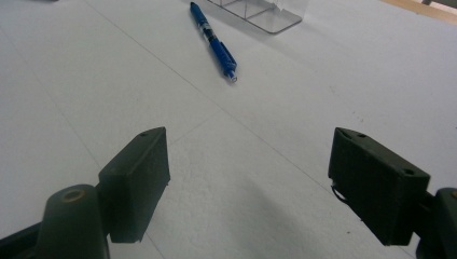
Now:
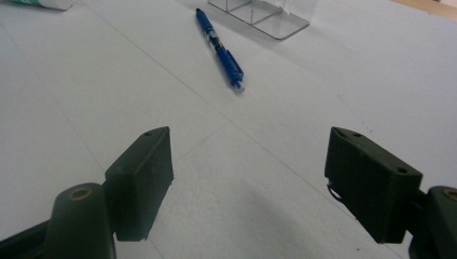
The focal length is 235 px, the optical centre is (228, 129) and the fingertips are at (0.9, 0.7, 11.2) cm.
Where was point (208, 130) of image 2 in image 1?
[200, 117]
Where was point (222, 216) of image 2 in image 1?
[220, 211]
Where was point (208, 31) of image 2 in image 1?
[202, 24]
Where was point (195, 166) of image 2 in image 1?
[186, 151]
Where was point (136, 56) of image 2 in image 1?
[129, 46]
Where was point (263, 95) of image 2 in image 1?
[256, 85]
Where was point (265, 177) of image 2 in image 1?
[258, 163]
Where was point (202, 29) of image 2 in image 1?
[196, 21]
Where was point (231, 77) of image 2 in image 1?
[224, 67]
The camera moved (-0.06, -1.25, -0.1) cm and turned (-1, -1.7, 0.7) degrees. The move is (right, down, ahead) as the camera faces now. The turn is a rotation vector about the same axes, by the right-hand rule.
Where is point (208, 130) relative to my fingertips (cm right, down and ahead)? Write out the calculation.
In image 1: (200, 117)
Lens distortion: small
Without the rotation = (200, 117) rotated by (1, 1.7, -0.7) degrees = (207, 113)
Disparity in y = 113 - 130 = -17 px
Pixels from centre = 113 - 129 = -16 px
Depth = (focal length * move down - pixels from centre * move ahead) / disparity = (235 * (-1.25) - (-16) * (-0.1)) / (-17) = (-293.75 - 1.6) / (-17) = -295.35 / (-17) = 17.4 cm
Right of the camera = (x - centre x) * depth / focal length = (208 - 228) * 17.4 / 235 = -1.5 cm
Down from the camera = (y - centre y) * depth / focal length = (130 - 129) * 17.4 / 235 = 0.1 cm
From the fingertips = (right, down, depth) - fingertips = (-1.5, 0.1, 17.4) - (0.9, 0.7, 11.2) = (-2.4, -0.6, 6.2) cm
Between the fingers? no
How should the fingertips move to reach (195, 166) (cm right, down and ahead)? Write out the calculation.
In image 1: (186, 151)
Lens distortion: small
Without the rotation = (186, 151) rotated by (1, 1.7, -0.7) degrees = (193, 147)
Disparity in y = 147 - 166 = -19 px
Pixels from centre = 147 - 129 = 18 px
Depth = (focal length * move down - pixels from centre * move ahead) / disparity = (235 * (-1.25) - 18 * (-0.1)) / (-19) = (-293.75 - (-1.8)) / (-19) = -291.95 / (-19) = 15.4 cm
Right of the camera = (x - centre x) * depth / focal length = (195 - 228) * 15.4 / 235 = -2.2 cm
Down from the camera = (y - centre y) * depth / focal length = (166 - 129) * 15.4 / 235 = 2.4 cm
From the fingertips = (right, down, depth) - fingertips = (-2.2, 2.4, 15.4) - (0.9, 0.7, 11.2) = (-3.1, 1.7, 4.2) cm
Between the fingers? no
